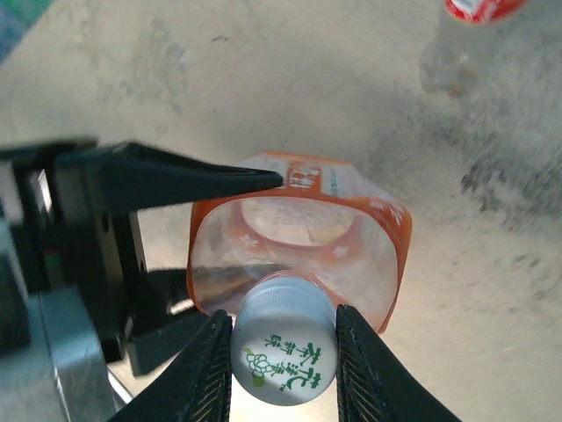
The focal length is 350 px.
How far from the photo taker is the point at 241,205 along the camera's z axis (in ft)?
0.462

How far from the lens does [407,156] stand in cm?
35.1

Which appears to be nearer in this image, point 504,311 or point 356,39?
point 504,311

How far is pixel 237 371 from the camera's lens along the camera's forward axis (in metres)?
0.087

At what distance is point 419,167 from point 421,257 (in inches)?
3.54

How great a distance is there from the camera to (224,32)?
1.383ft

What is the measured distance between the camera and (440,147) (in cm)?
34.7

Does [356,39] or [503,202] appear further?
[356,39]

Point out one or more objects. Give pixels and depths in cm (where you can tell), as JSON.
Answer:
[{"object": "wide bottle", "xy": [303, 232], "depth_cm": 13.7}, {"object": "white cap", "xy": [281, 359]}]

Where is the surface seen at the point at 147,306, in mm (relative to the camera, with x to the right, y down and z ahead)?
(-63, 46, 162)

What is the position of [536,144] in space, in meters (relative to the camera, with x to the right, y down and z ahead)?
(0.247, -0.062, 0.330)

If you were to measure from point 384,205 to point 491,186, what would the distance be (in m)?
0.248

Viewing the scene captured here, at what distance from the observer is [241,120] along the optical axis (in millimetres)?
394

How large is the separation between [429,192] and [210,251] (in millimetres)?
267

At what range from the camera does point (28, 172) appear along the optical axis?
0.115m

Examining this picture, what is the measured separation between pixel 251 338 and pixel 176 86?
400 mm

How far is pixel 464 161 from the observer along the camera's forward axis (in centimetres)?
34.0

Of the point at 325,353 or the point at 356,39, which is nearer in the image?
the point at 325,353
